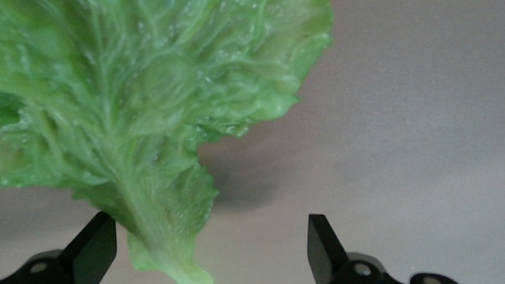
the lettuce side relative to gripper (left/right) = Left
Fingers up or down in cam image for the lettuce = Up
